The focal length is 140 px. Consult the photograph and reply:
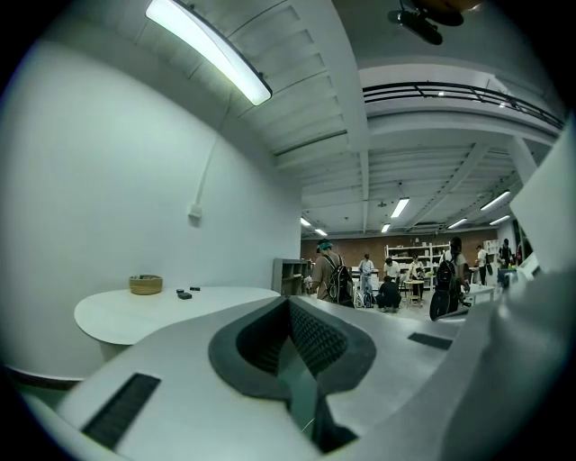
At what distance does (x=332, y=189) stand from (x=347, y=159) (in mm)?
1031

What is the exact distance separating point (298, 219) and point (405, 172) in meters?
2.384

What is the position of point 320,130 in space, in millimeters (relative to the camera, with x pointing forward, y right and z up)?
(1526, 432, 1324)

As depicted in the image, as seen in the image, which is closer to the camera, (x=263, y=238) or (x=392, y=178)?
(x=263, y=238)

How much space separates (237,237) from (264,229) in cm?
45.2

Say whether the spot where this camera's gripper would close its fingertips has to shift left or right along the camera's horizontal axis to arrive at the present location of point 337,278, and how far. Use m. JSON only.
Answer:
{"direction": "right", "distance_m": 0.618}

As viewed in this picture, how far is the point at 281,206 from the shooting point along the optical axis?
6.976ft

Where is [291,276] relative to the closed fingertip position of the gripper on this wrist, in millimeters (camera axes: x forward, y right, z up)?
(1913, 41, -659)

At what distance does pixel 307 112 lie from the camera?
50.39 inches

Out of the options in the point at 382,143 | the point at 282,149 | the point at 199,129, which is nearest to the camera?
the point at 199,129

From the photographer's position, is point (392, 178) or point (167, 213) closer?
point (167, 213)

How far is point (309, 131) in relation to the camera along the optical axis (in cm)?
155.6

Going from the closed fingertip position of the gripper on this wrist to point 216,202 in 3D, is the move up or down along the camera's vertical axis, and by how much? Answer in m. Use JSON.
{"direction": "up", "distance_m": 0.315}

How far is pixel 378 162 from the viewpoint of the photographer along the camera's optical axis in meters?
1.999

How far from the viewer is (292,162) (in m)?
1.924

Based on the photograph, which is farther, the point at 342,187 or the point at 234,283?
the point at 342,187

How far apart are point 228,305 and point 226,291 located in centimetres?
33.5

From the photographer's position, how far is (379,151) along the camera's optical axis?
1752mm

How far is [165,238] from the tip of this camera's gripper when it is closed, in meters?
1.083

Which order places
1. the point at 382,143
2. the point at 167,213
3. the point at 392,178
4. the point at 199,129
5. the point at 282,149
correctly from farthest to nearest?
the point at 392,178 → the point at 282,149 → the point at 382,143 → the point at 199,129 → the point at 167,213

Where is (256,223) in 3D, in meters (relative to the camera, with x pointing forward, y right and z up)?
(1.615, -0.374, 0.083)

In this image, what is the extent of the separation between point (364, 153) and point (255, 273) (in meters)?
2.127

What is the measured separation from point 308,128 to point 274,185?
0.933 meters

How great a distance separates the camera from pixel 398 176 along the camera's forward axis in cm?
226.5

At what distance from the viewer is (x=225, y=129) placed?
47.56 inches

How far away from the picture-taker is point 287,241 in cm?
223.8

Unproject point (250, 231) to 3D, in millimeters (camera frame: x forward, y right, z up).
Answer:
(1518, -425, -15)
